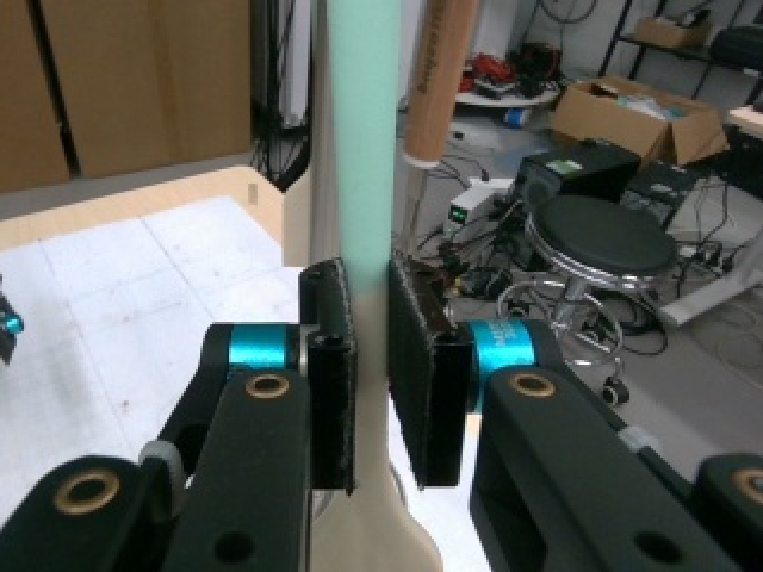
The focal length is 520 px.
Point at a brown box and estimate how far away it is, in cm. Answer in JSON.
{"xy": [149, 56], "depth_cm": 193.9}
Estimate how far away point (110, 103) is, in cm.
196.4
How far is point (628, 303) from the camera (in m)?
1.643
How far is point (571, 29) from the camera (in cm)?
298.7
